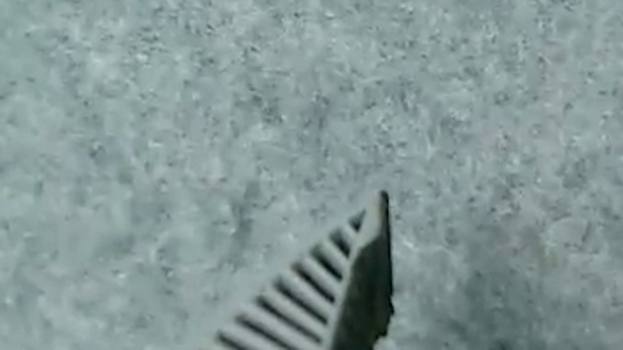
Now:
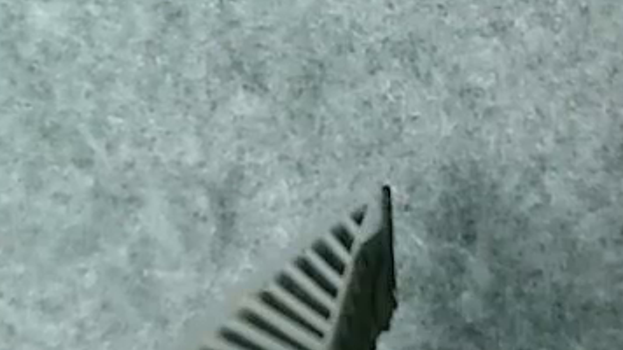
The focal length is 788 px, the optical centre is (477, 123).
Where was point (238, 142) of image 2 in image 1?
[256, 162]
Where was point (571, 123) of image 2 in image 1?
[534, 147]
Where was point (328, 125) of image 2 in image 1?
[331, 149]
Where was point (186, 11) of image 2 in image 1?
[217, 59]
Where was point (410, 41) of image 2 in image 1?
[400, 82]
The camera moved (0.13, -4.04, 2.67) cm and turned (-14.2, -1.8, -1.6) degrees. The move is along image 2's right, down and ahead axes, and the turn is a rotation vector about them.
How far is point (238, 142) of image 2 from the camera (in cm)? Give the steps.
In image 1: (256, 162)
Lens distortion: small
Without the rotation = (256, 162) rotated by (14.2, 1.8, 1.6) degrees = (280, -41)
Parallax in y = -41 - 142 = -183 px
Pixels from centre = -41 - 123 = -164 px
Depth = (focal length * move down - pixels from centre * move ahead) / parallax = (788 * (-4.04) - (-164) * 2.67) / (-183) = (-3183.52 - (-437.88)) / (-183) = -2745.64 / (-183) = 15.0 cm
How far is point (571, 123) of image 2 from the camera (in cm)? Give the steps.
In image 1: (534, 147)
Lens distortion: small
Without the rotation = (534, 147) rotated by (14.2, 1.8, 1.6) degrees = (563, -49)
Parallax in y = -49 - 123 = -172 px
Pixels from centre = -49 - 123 = -172 px
Depth = (focal length * move down - pixels from centre * move ahead) / parallax = (788 * (-4.04) - (-172) * 2.67) / (-172) = (-3183.52 - (-459.24)) / (-172) = -2724.28 / (-172) = 15.8 cm
